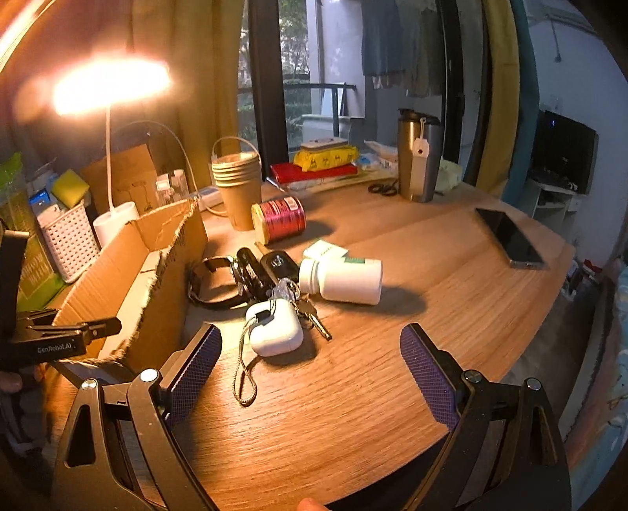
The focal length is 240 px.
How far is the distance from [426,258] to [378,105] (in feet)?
7.25

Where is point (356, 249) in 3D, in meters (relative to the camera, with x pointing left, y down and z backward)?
(-0.059, -0.009, -0.305)

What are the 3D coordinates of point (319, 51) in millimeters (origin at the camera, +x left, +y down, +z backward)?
(-101, -2237, -1930)

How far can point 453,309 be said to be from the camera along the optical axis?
20.9 centimetres

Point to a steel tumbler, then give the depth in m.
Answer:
(418, 157), 0.348 m

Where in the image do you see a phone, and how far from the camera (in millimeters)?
(510, 238), 279 millimeters

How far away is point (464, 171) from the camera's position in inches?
38.34

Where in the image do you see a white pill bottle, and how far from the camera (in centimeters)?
(345, 279), 21.0 centimeters

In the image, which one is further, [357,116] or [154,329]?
[357,116]

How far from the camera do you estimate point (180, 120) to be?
401 millimetres

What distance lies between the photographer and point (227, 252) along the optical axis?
0.32 meters

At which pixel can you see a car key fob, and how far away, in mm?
(279, 263), 265 mm

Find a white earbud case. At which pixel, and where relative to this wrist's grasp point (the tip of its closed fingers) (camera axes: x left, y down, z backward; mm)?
(277, 328), offset (27, 20, -56)

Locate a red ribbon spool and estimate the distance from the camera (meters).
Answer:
[281, 218], 0.299 meters

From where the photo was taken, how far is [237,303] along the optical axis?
0.739 ft

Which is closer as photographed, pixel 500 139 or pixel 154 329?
pixel 154 329

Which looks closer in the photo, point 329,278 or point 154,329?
point 154,329

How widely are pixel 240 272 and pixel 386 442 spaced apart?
7.84 inches

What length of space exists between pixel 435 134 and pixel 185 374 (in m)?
0.43

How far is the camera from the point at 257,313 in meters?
0.19

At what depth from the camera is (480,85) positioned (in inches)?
27.54

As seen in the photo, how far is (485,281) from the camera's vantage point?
0.763 feet

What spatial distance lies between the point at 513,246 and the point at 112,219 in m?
0.63
